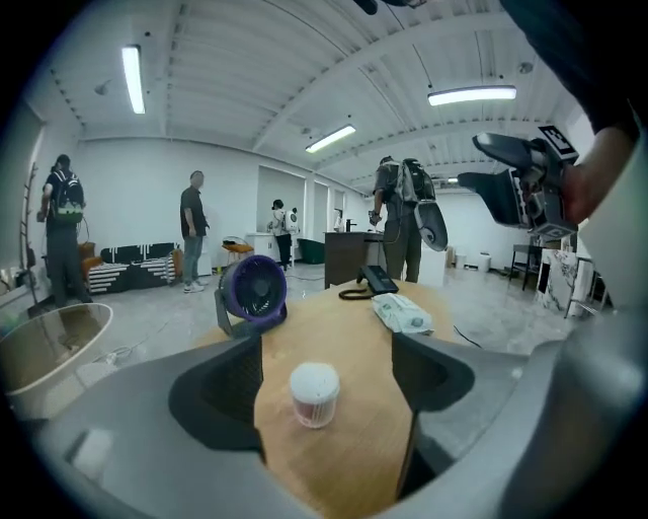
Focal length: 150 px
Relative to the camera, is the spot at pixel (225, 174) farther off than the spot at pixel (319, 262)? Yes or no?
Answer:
No.
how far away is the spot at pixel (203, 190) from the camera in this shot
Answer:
Approximately 234 cm.
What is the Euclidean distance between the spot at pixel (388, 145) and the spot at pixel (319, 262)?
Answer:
Approximately 316 cm.
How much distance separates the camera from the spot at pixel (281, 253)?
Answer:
Approximately 319 cm.
